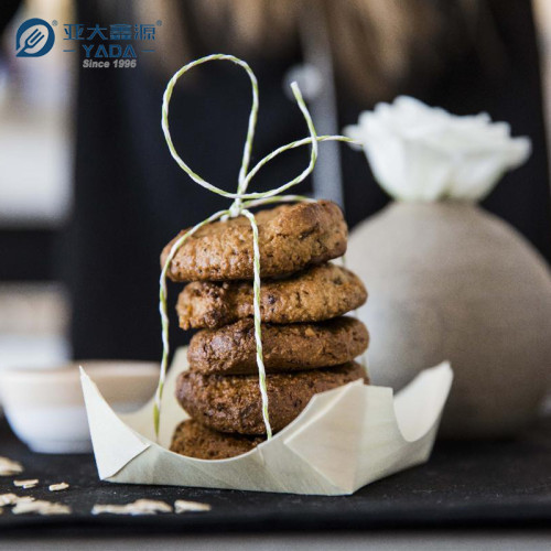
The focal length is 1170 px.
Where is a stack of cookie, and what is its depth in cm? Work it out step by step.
Location: (284, 324)
Opposite edges: (212, 458), (311, 203)
Apparent size = sqrt((311 - 212)^2 + (458 - 203)^2) = 274 px
Physical size ≈ 9.6 cm
Depth = focal length * physical size / apparent size = 1170 * 9.6 / 274 = 41.0 cm
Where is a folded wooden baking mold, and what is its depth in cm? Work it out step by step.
Location: (283, 461)
Opposite edges: (95, 451), (435, 431)
Apparent size = sqrt((435 - 95)^2 + (451 - 431)^2) = 341 px
Physical size ≈ 11.5 cm
Depth = focal length * physical size / apparent size = 1170 * 11.5 / 341 = 39.5 cm
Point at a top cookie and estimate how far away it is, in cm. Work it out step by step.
Location: (276, 245)
Opposite edges: (163, 265), (346, 227)
Apparent size = sqrt((346 - 163)^2 + (265 - 227)^2) = 187 px
Physical size ≈ 6.5 cm
Depth = focal length * physical size / apparent size = 1170 * 6.5 / 187 = 40.7 cm
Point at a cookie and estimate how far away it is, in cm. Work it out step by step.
Location: (245, 397)
Opposite edges: (183, 406), (366, 377)
Apparent size = sqrt((366 - 183)^2 + (406 - 377)^2) = 185 px
Physical size ≈ 6.5 cm
Depth = focal length * physical size / apparent size = 1170 * 6.5 / 185 = 41.1 cm
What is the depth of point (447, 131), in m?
0.497
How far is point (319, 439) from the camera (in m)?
0.376
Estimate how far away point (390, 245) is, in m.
0.508
